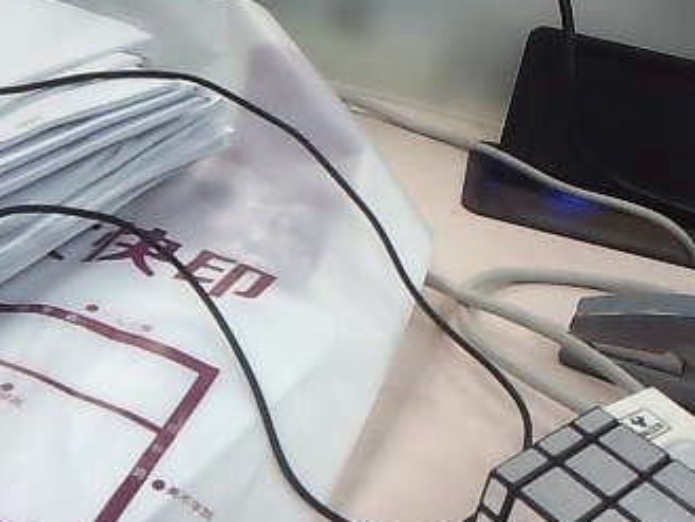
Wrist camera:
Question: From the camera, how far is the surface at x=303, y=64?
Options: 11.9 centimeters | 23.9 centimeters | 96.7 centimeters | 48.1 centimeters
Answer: 48.1 centimeters

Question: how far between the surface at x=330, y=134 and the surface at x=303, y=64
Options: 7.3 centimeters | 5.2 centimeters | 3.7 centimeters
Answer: 5.2 centimeters

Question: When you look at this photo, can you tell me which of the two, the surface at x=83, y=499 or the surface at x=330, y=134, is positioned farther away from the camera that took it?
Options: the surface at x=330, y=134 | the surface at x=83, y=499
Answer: the surface at x=330, y=134

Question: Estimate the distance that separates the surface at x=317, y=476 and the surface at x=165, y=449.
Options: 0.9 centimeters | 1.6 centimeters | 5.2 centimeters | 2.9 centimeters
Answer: 5.2 centimeters

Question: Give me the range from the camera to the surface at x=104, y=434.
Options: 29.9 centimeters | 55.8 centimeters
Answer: 29.9 centimeters

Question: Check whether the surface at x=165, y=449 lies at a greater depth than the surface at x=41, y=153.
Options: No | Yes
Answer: No

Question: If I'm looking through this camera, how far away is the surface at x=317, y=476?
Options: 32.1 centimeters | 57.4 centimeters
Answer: 32.1 centimeters

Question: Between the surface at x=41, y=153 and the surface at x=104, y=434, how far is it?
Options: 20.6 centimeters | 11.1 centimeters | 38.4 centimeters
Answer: 11.1 centimeters

